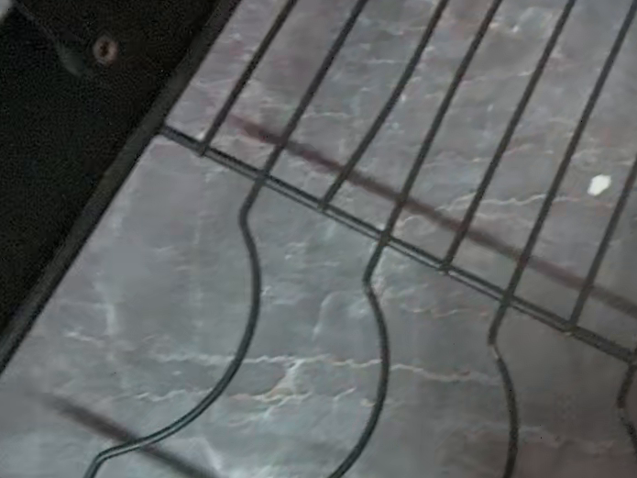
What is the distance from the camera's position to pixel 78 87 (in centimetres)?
15.5

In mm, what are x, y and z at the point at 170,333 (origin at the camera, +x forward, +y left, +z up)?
(192, 39, -26)

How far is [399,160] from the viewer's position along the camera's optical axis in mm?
192

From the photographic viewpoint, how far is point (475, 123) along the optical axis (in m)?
0.19

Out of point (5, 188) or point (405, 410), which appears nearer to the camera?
point (5, 188)

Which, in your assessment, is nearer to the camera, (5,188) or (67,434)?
(5,188)

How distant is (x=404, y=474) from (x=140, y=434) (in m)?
0.07

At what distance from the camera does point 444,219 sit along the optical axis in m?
0.18

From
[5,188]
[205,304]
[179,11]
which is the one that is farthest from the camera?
[205,304]

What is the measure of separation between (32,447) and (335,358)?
0.275 ft

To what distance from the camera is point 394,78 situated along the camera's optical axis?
0.20m

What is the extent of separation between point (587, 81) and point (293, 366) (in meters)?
0.12

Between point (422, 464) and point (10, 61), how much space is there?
12.3 cm

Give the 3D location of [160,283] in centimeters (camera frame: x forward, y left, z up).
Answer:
(19.7, 4.2, -1.3)

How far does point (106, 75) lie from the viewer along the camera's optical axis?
0.16 m

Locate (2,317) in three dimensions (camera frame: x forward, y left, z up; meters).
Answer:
(0.161, 0.067, -0.018)

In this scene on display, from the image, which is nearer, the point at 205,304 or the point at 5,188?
the point at 5,188

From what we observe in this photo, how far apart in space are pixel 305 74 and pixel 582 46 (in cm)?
8.9

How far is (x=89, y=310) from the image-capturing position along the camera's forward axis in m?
0.20

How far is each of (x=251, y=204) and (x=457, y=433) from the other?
0.290 feet

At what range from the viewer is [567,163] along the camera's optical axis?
0.18m

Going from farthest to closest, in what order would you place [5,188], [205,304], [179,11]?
[205,304]
[179,11]
[5,188]

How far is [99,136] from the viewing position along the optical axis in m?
0.16
